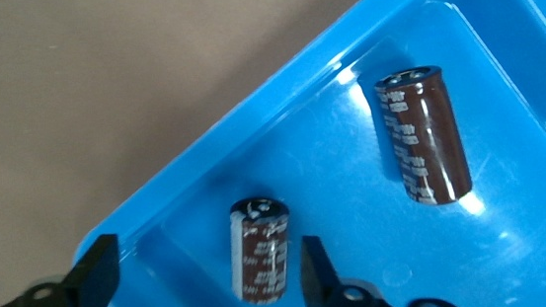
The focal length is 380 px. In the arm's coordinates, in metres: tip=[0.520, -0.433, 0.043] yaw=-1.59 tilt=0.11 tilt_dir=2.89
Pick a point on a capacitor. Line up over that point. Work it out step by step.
Capacitor: pixel (259, 248)
Where the gripper would land: (216, 213)
Error right in the picture ≈ 0.022 m
Error up in the picture ≈ -0.007 m
Picture right, in the arm's axes = (cos(yaw), sin(yaw)) = (cos(-1.59), sin(-1.59)) = (-0.019, -1.000)
Picture up, in the arm's axes = (-sin(yaw), cos(yaw)) = (1.000, -0.019)
Move = error right * picture right + error up * picture up = 0.022 * (-0.019, -1.000) + (-0.007) * (1.000, -0.019) = (-0.007, -0.022) m
Target = tip + move = (0.520, -0.433) + (-0.007, -0.022) = (0.513, -0.455) m
Distance to move = sqrt((-0.007)^2 + (-0.022)^2) = 0.023 m
Lined up before moving (within 0.02 m)? 0.023 >= 0.02, so no
